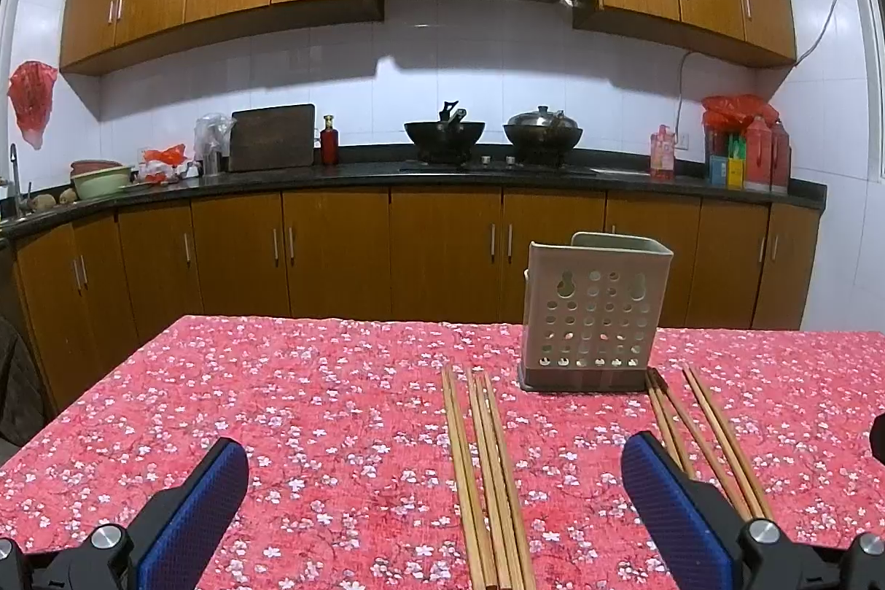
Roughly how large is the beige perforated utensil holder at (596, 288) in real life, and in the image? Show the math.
Physical size ≈ 15.6 cm
Opposite edges: (590, 391), (601, 233)
Size in pixels = √((601 - 590)² + (391 - 233)²) = 158 px
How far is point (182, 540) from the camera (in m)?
0.074
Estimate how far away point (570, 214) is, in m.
1.497
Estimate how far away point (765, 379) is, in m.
0.423
